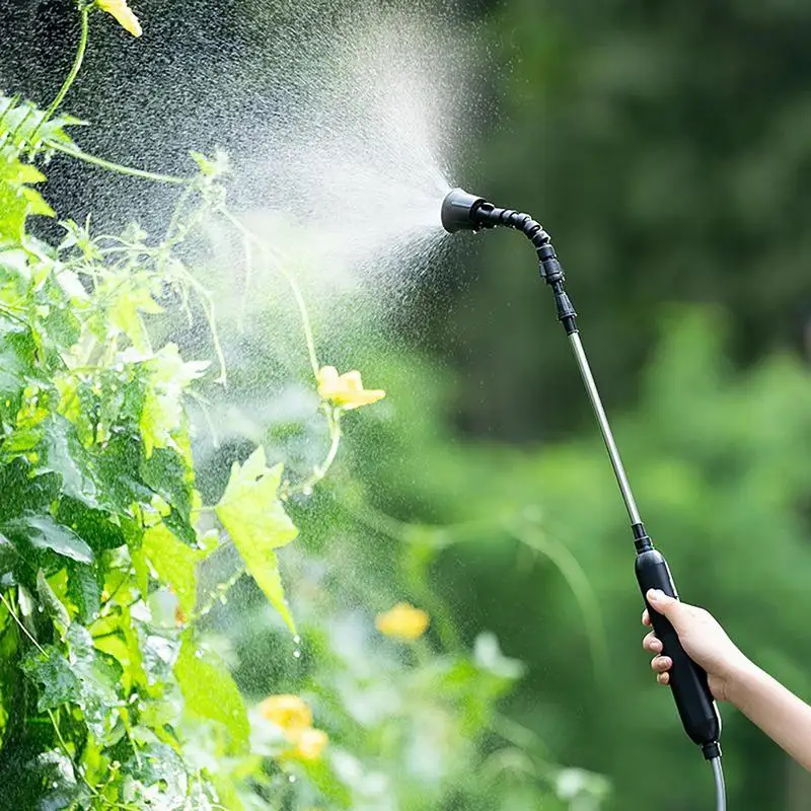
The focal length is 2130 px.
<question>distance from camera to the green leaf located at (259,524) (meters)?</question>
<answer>1.837 meters</answer>
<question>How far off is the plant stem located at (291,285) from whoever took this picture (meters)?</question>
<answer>2.151 meters</answer>
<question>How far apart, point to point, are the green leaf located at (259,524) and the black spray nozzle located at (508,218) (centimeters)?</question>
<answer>39.3 centimeters</answer>
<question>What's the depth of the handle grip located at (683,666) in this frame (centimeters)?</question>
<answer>193.7 centimeters</answer>
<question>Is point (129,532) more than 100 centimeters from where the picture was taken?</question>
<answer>yep</answer>
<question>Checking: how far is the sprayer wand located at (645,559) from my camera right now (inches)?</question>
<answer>77.5 inches</answer>
